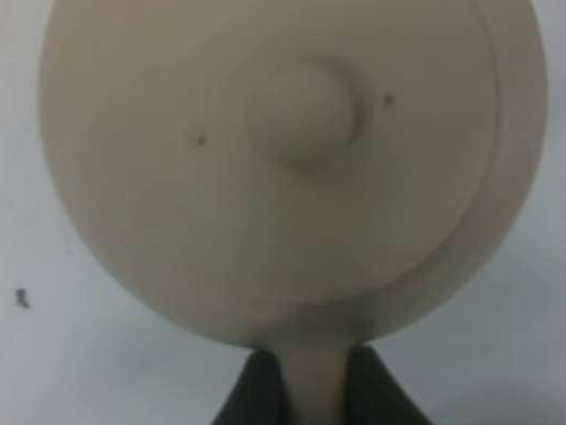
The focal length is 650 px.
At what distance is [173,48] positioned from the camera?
0.132m

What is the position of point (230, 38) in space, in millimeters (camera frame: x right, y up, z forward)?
(-10, 35, 132)

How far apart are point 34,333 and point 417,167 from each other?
4.99 inches

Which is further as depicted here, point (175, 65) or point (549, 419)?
point (549, 419)

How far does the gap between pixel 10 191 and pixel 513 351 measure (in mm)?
175

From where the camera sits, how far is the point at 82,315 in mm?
200

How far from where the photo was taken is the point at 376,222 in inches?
5.51

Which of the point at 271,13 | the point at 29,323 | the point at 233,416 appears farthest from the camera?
the point at 29,323

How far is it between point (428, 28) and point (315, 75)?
26 mm

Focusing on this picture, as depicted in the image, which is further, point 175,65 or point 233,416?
point 175,65

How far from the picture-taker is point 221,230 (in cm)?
13.8

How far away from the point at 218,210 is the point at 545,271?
0.147m

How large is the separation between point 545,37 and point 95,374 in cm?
19.4

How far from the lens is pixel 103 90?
136 millimetres

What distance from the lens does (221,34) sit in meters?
0.132

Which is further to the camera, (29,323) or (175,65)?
(29,323)

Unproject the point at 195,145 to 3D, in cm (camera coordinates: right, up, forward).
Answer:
(-1.8, 1.4, 13.6)

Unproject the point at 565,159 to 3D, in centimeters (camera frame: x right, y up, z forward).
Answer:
(10.3, 1.9, 24.0)

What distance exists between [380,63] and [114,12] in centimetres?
5.5

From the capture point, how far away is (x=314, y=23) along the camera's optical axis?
5.22 inches

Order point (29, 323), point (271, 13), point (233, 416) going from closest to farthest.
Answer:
1. point (233, 416)
2. point (271, 13)
3. point (29, 323)

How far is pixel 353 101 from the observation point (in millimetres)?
135

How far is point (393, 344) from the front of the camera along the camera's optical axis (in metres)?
0.222
